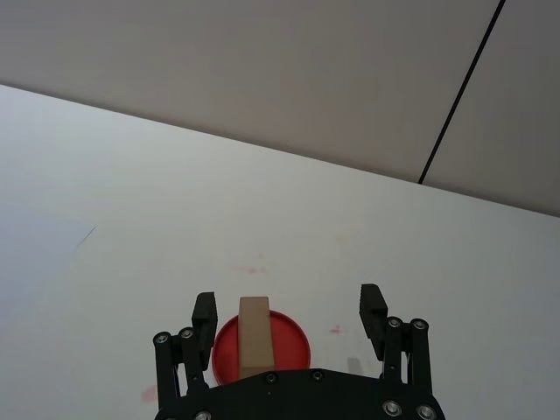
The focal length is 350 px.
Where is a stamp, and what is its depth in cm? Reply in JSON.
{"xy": [255, 336], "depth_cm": 20.3}
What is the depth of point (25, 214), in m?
0.306
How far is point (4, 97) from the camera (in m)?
0.441
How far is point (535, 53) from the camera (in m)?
0.319
